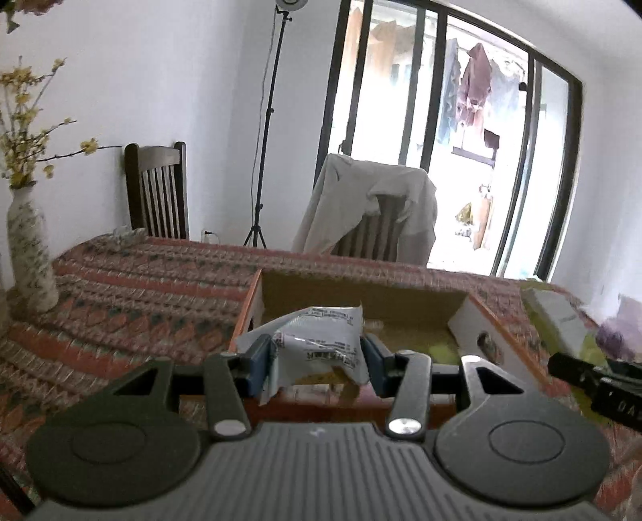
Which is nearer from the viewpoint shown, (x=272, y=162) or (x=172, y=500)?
(x=172, y=500)

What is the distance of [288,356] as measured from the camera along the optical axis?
0.421ft

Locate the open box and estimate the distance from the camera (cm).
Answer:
[498, 341], 34.0 cm

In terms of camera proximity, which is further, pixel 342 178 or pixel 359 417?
pixel 342 178

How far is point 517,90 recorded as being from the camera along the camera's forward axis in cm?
229.0

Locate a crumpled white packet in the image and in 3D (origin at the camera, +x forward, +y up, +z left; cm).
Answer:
(321, 341), at (13.4, -3.4, -0.1)

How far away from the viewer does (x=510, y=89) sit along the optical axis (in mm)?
2302

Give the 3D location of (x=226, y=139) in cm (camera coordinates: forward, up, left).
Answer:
(168.1, 79.1, 57.7)

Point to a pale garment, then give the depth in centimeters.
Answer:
(373, 209), 120.0 centimeters

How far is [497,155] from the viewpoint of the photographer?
336.6 cm

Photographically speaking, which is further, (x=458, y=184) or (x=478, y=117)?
(x=458, y=184)

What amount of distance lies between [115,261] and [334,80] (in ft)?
5.860

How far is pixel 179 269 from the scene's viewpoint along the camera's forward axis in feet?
1.735

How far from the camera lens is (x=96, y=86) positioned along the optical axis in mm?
455

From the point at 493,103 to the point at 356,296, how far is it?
10.373 ft

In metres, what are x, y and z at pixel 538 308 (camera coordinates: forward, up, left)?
(0.198, -0.034, -0.181)

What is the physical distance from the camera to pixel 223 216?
6.228ft

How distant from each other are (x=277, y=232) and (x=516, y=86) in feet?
9.787

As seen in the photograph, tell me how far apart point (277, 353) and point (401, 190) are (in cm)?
115.8

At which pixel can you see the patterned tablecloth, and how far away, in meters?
(133, 305), 0.392 meters

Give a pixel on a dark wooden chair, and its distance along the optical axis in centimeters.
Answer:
[159, 192], 88.3 centimeters

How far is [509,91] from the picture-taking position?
7.596ft

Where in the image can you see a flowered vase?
(28,253)
